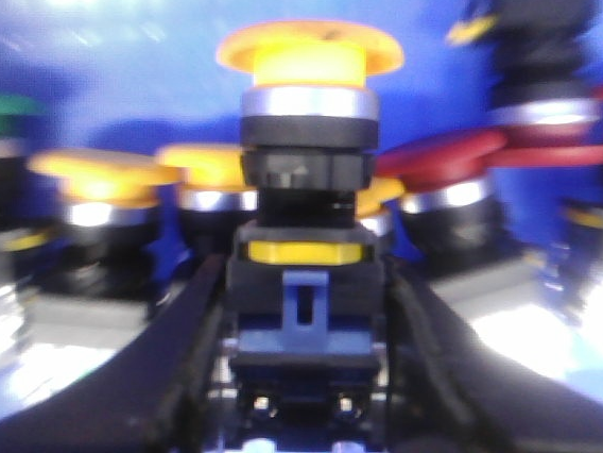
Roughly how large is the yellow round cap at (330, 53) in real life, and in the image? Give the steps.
Physical span ≈ 3.7 cm
Edges: (218, 52), (402, 54)
Span in pixels = sqrt((402 - 218)^2 + (54 - 52)^2) = 184 px
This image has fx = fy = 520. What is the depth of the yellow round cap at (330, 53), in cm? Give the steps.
Distance = focal length * physical span / span in pixels = 520 * 3.7 / 184 = 10.5 cm
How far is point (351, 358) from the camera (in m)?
0.094
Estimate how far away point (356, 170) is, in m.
0.101
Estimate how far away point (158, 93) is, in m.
0.172
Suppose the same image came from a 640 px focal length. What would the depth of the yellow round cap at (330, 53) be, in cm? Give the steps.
Distance = focal length * physical span / span in pixels = 640 * 3.7 / 184 = 12.9 cm
